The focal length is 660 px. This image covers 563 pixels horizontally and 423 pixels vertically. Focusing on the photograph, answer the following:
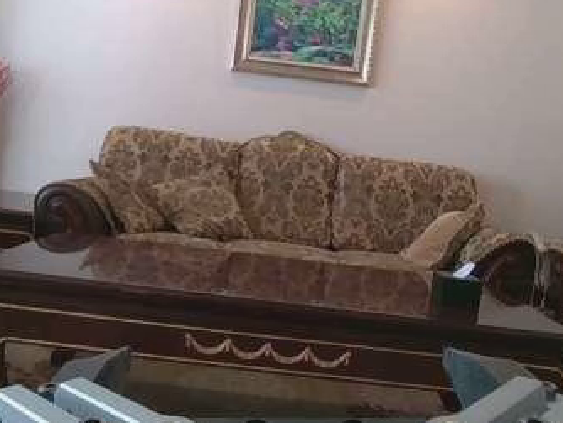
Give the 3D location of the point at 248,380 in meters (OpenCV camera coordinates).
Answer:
(-0.129, 0.653, 2.556)

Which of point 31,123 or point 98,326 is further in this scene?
point 31,123

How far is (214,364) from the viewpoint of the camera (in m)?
1.81

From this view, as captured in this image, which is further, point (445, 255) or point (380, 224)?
point (380, 224)

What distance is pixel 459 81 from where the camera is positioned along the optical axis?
3852 millimetres

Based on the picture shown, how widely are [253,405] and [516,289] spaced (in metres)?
1.38

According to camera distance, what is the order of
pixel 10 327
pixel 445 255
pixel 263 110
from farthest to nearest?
pixel 263 110, pixel 445 255, pixel 10 327

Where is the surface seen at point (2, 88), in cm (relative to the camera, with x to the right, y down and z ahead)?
(-160.2, -70.7, 371.7)

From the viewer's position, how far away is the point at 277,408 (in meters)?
2.35

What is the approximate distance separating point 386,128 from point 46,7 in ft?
6.83

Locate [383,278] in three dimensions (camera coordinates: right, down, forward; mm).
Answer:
(358, 238, 2352)

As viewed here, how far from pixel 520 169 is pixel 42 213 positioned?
266.4 centimetres

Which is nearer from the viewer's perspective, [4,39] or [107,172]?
[107,172]

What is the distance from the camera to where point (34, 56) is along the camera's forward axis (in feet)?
12.32

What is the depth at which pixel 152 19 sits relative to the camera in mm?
3756

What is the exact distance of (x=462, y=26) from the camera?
382.4 centimetres

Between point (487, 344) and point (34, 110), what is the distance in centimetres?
296.5

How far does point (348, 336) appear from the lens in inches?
71.38

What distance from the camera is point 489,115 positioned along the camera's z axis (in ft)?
12.71

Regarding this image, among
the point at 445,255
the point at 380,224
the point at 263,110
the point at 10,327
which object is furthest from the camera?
the point at 263,110

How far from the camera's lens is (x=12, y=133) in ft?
12.44

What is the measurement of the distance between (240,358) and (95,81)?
2.48 m

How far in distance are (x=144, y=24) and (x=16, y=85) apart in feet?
2.71
